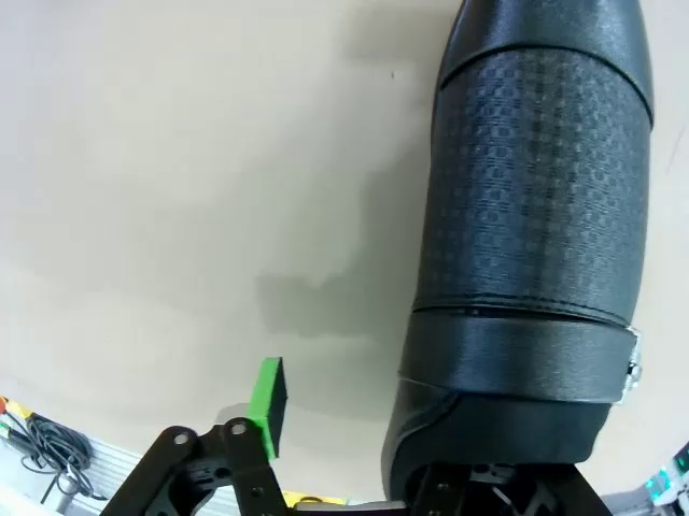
Question: How far is the shoe at [538, 215] located from the point at [335, 80]? I need it in cm. Tell me briefly.
Answer: The shoe at [538, 215] and the point at [335, 80] sit about 9.0 cm from each other.

Question: How far is the point at [60, 65] located from the point at [387, 75]? I need it in cm. Tell me briefly.
Answer: The point at [60, 65] and the point at [387, 75] sit about 14.8 cm from each other.

Question: How far is the point at [90, 252] located from the point at [487, 393]? I need it in cm. Tell me briefly.
Answer: The point at [90, 252] and the point at [487, 393] sit about 19.4 cm from each other.

Question: How far is the point at [82, 228] located from the point at [165, 61]? I need it in cm. Tell me briefly.
Answer: The point at [82, 228] and the point at [165, 61] sit about 9.7 cm from each other.

